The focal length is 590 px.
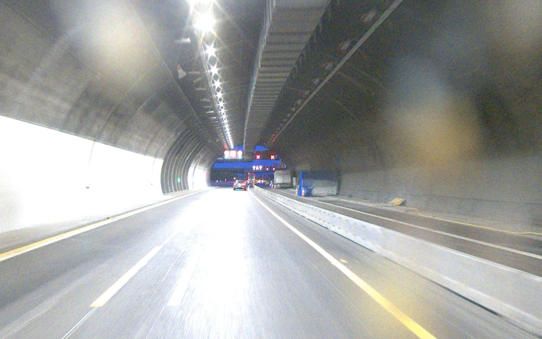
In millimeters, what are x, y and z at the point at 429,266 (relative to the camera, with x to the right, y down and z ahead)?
(2527, 1479, 9626)

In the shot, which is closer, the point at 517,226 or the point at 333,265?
the point at 333,265

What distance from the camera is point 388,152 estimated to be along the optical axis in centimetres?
3988

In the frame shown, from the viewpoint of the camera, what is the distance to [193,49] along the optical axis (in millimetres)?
27534

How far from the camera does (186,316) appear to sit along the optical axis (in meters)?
6.66

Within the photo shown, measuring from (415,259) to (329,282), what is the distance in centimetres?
194

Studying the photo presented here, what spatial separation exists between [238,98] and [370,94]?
676 inches

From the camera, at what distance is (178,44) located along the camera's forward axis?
2432 centimetres

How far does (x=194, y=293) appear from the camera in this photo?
8.10 metres

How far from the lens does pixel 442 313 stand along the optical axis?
7003 mm

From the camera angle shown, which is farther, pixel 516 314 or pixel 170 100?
pixel 170 100

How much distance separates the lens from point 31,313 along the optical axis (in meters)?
6.71

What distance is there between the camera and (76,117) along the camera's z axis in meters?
21.8

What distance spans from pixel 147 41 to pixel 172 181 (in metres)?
39.8

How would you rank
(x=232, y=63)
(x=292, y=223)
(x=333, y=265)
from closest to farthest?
1. (x=333, y=265)
2. (x=292, y=223)
3. (x=232, y=63)

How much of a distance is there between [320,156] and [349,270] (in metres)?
59.0

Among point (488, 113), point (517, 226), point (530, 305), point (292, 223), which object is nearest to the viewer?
point (530, 305)

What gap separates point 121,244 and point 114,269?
3750mm

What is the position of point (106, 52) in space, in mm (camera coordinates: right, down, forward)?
(-5535, -3740, 19804)

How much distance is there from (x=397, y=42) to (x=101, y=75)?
12033mm

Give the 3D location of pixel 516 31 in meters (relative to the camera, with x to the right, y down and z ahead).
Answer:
(7.27, -3.91, 18.05)

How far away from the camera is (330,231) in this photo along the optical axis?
1801 cm

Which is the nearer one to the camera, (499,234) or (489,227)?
(499,234)
